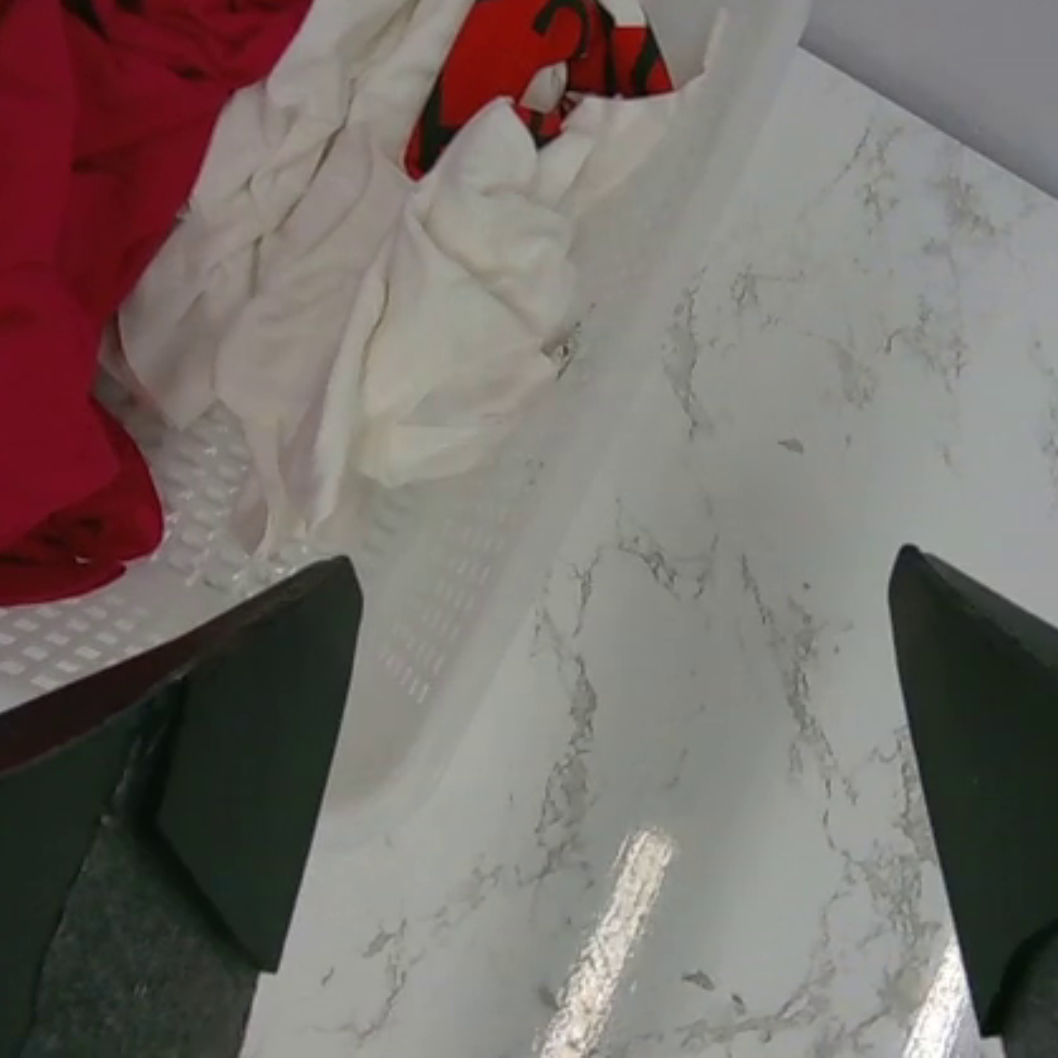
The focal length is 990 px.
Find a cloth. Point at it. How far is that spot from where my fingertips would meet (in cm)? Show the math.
Where the fingertips would meet: pixel (618, 580), depth ≈ 14.9 cm
Cloth: pixel (372, 311), depth ≈ 31.8 cm
Ahead = object depth - fingertip depth = 31.8 - 14.9 = 16.9 cm
Right of the fingertips ≈ -8.1 cm
Down from the fingertips ≈ -6.5 cm
Straight-line distance = sqrt(ahead^2 + right^2 + down^2) = sqrt(16.9^2 + (-8.1)^2 + (-6.5)^2) = 19.8 cm
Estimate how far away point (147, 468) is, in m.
0.37
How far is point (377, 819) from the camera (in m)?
0.29
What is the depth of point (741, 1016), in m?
0.41
